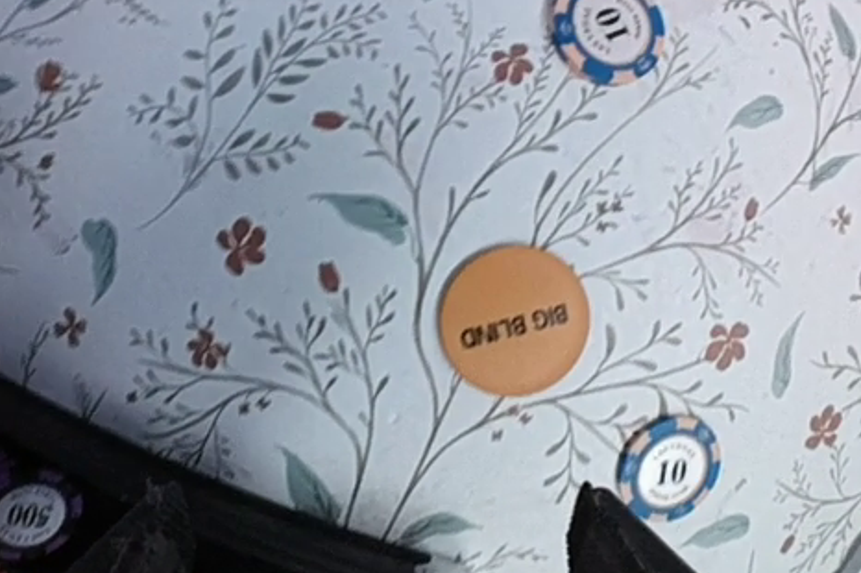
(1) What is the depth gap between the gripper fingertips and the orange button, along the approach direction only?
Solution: Approx. 3.7 inches
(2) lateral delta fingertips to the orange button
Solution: Right: 1.6 inches
